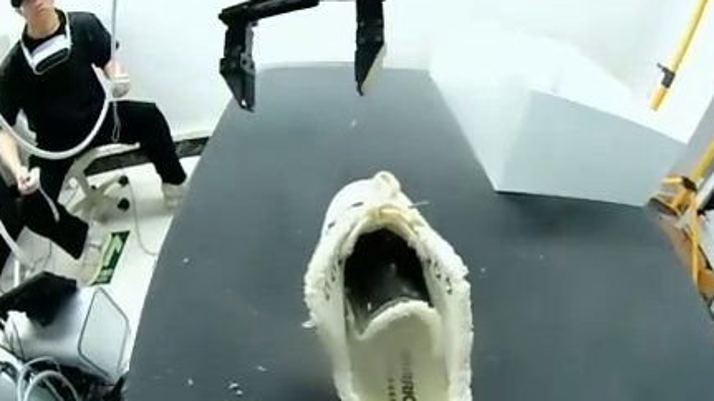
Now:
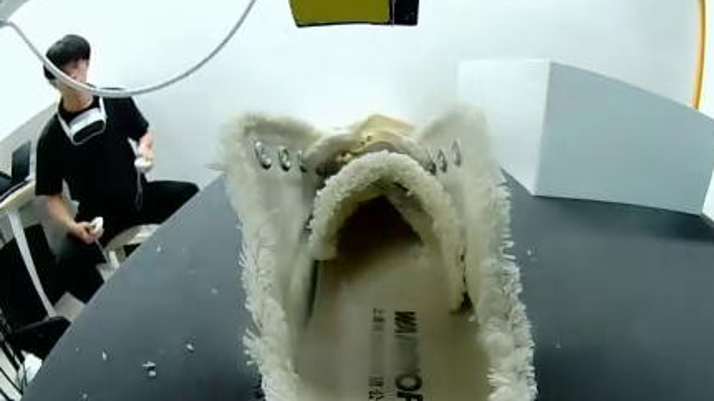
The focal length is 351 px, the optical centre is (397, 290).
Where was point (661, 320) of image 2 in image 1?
[570, 333]
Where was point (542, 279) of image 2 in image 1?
[491, 294]
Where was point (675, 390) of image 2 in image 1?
[563, 389]
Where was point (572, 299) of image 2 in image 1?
[509, 314]
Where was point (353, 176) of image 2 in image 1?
[391, 312]
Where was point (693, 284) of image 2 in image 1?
[609, 295]
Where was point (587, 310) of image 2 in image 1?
[518, 324]
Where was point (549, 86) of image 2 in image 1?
[529, 109]
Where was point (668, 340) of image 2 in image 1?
[570, 351]
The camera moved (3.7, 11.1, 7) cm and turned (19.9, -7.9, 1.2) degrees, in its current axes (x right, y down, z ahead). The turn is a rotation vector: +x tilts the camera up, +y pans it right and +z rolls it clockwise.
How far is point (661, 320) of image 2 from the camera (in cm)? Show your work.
In image 1: (570, 333)
Lens distortion: too large to triangulate
Estimated depth ≈ 17.0 cm
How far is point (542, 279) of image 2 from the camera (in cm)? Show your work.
In image 1: (491, 294)
Lens distortion: too large to triangulate
Estimated depth ≈ 20.5 cm
